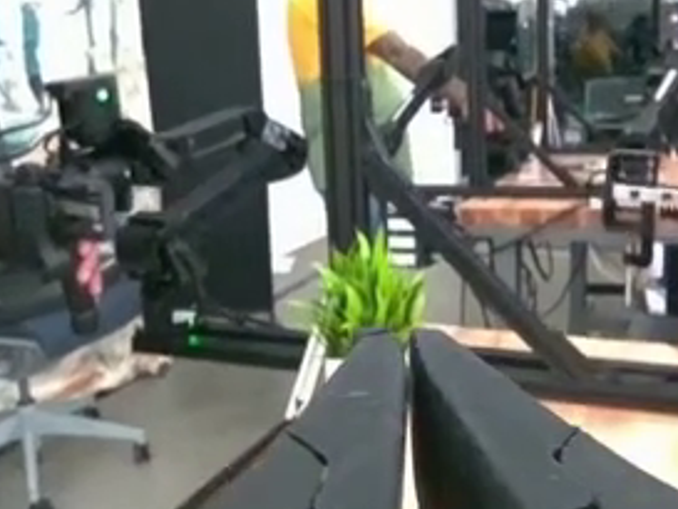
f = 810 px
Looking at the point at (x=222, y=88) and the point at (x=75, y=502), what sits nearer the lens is the point at (x=75, y=502).
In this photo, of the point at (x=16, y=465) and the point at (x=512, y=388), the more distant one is the point at (x=16, y=465).
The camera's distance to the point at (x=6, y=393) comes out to 8.2 feet.
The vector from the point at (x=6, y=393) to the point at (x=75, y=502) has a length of 1.6 feet.
